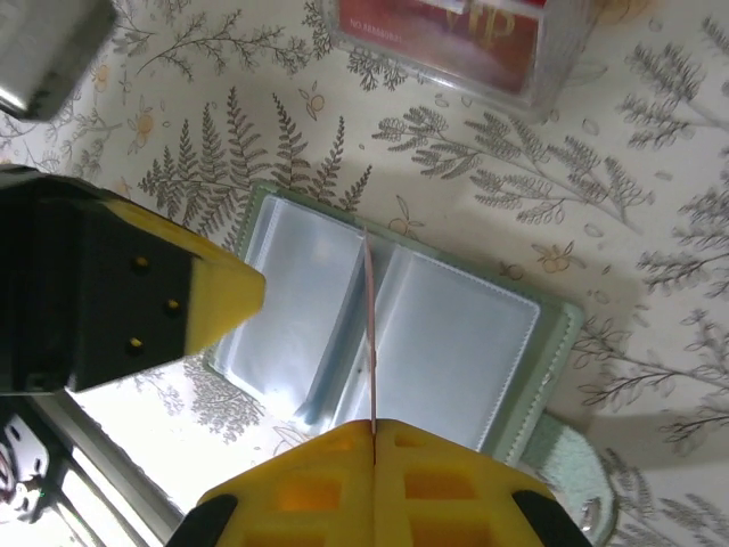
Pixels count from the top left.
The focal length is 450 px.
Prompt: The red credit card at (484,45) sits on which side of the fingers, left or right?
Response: right

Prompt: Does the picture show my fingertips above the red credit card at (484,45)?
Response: no

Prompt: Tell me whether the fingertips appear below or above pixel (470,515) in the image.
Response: above

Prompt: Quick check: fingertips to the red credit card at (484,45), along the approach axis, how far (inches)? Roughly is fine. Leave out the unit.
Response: 4

